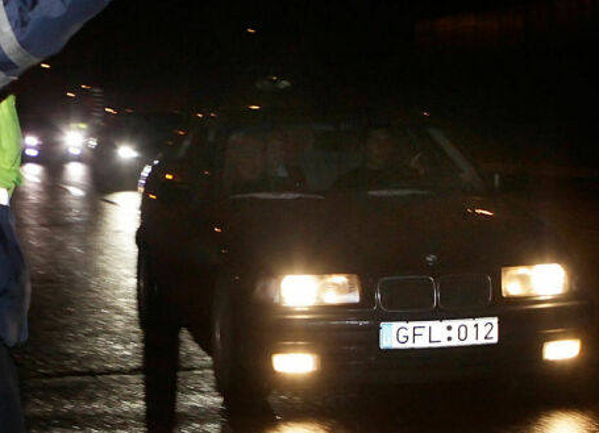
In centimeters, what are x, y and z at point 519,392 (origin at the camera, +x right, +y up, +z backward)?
(118, -95, -745)

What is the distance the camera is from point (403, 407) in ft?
23.6

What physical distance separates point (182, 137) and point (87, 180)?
19033 millimetres

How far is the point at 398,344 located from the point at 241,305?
2.70 ft

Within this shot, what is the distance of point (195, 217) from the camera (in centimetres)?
829

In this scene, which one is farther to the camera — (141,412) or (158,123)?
(158,123)

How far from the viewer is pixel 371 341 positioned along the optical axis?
22.1ft

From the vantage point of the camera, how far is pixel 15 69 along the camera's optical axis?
2.08 metres

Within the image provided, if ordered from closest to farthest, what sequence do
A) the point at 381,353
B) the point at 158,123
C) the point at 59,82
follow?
the point at 381,353 → the point at 158,123 → the point at 59,82

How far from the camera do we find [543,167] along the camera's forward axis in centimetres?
3710

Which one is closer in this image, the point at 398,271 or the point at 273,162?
the point at 398,271

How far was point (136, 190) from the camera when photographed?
25.8 metres

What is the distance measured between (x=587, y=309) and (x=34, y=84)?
37.9m

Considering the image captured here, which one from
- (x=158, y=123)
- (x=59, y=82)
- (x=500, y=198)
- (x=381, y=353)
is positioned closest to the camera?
(x=381, y=353)

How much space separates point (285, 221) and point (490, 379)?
1.39 meters

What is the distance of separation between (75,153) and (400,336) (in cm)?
3251

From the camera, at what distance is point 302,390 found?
7525mm

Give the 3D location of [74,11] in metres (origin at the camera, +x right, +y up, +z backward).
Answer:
(-0.35, 0.32, -2.10)

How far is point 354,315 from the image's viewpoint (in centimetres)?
675

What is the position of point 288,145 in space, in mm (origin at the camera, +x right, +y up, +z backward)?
(-66, 446, -8544)

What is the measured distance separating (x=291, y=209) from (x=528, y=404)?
169 cm

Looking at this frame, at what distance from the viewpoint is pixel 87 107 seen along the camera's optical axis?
124 ft

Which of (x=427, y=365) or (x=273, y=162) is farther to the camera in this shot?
(x=273, y=162)
